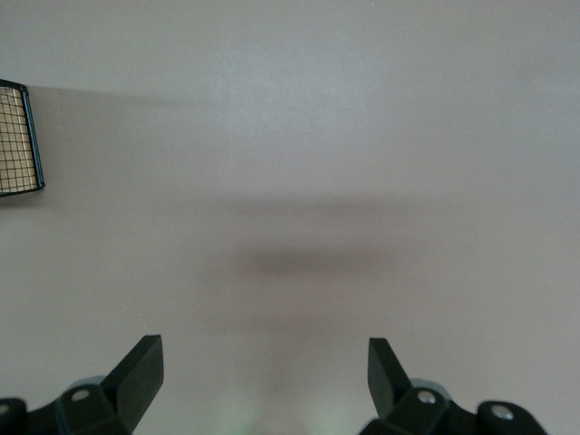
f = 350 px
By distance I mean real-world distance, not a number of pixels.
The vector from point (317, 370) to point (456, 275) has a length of 29 centimeters.
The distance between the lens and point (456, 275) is 58 centimeters.
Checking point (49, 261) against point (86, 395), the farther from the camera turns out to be point (49, 261).
